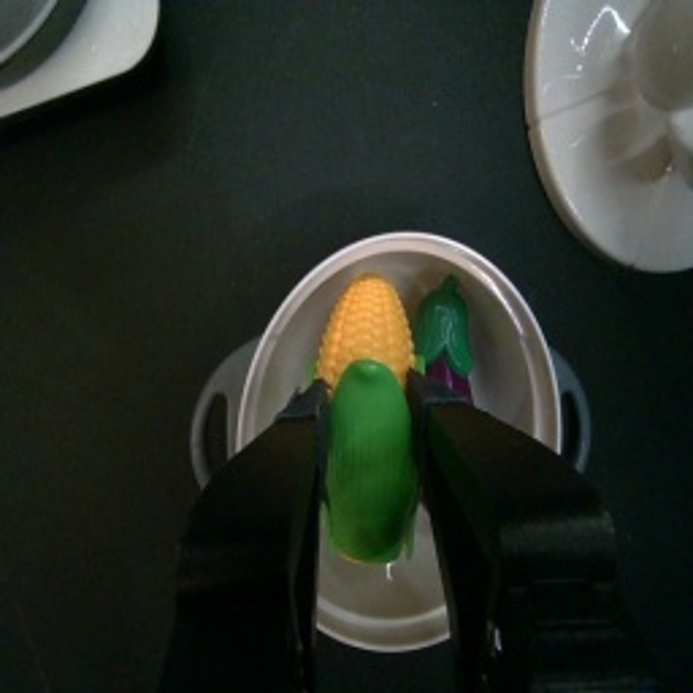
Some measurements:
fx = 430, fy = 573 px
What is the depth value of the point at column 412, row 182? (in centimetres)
19.4 centimetres
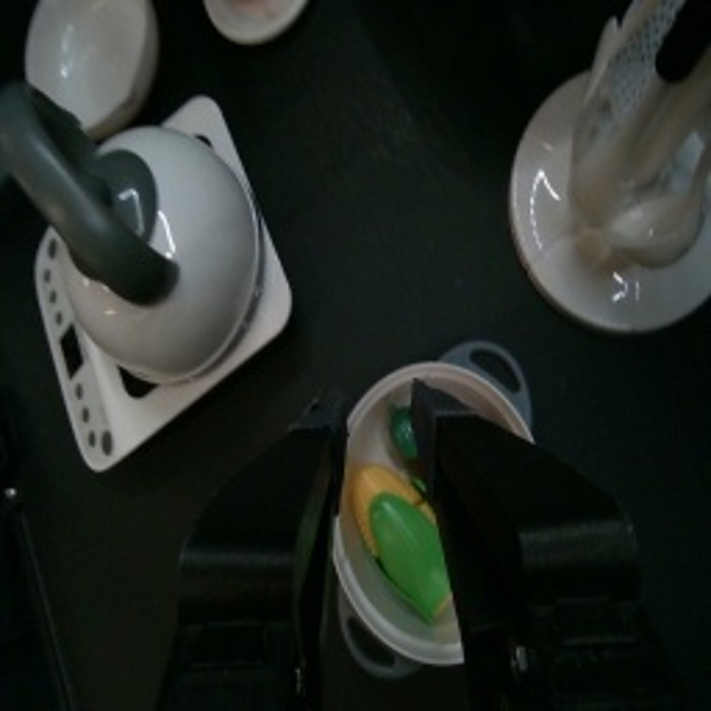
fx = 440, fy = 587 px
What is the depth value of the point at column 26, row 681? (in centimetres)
30.7 centimetres
